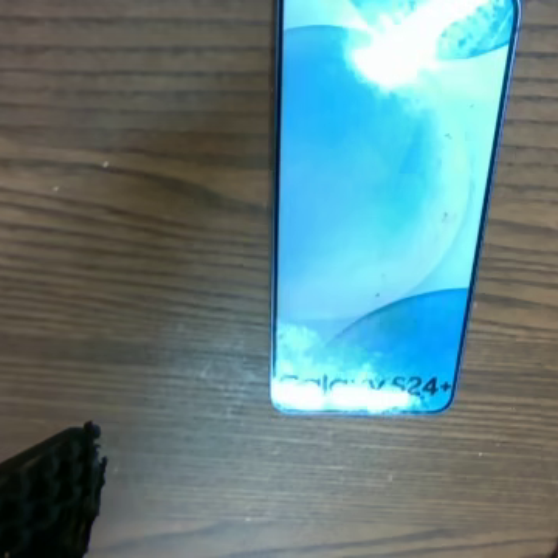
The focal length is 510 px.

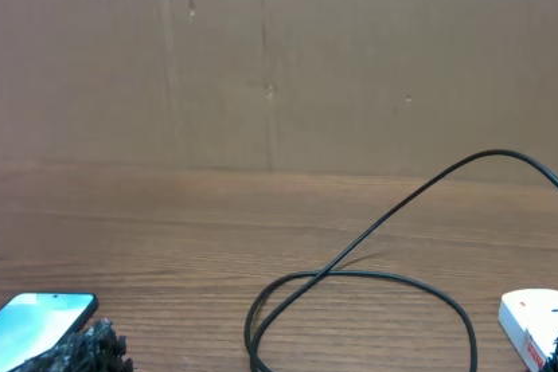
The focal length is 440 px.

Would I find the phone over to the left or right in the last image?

Left

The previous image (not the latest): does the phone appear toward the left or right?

Right

